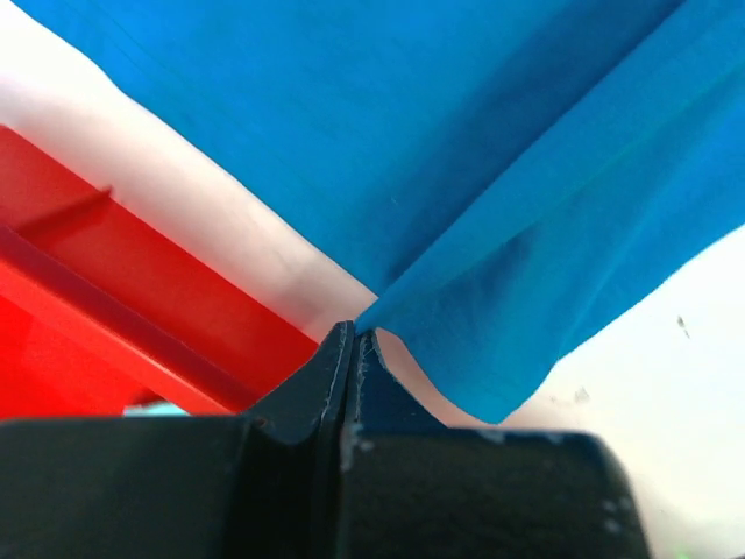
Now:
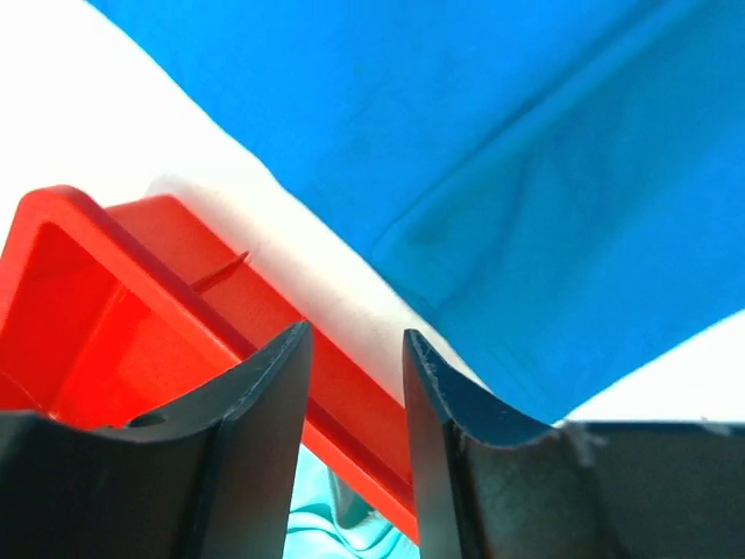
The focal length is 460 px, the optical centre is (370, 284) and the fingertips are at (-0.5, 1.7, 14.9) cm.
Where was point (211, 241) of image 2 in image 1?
[59, 174]
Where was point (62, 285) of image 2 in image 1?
out of view
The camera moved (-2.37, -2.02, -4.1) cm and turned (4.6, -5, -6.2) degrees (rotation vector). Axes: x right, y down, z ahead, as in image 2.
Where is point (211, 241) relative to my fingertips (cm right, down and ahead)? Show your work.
Same point in image 1: (59, 174)
Lens distortion: small
Without the rotation = (59, 174) rotated by (-4.6, 5, 6.2) degrees = (130, 188)
Disparity in x = 130 − 211 = -81 px
Pixels from centre = 130 − 370 = -240 px
Depth = (focal length × move right − pixels from centre × move ahead) ÷ disparity = (460 × (-2.37) − (-240) × (-4.1)) ÷ (-81) = (-1090.2 − 984) ÷ (-81) = -2074.2 ÷ (-81) = 25.6 cm
Right of the camera = (x − centre x) × depth ÷ focal length = (211 − 370) × 25.6 ÷ 460 = -8.8 cm
Down from the camera = (y − centre y) × depth ÷ focal length = (241 − 284) × 25.6 ÷ 460 = -2.4 cm
From the fingertips = (right, down, depth) − fingertips = (-8.8, -2.4, 25.6) − (-0.5, 1.7, 14.9) = (-8.3, -4.1, 10.7) cm
Between the fingers? no
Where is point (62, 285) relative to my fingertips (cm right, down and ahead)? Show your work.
Same point in image 1: out of view, so can't triangulate
Depth ≈ 24.3 cm
Right of the camera ≈ -16.5 cm
Down from the camera ≈ 0.1 cm
From the fingertips = (right, down, depth) − fingertips = (-16.5, 0.1, 24.3) − (-0.5, 1.7, 14.9) = (-16.0, -1.6, 9.4) cm
Between the fingers? no
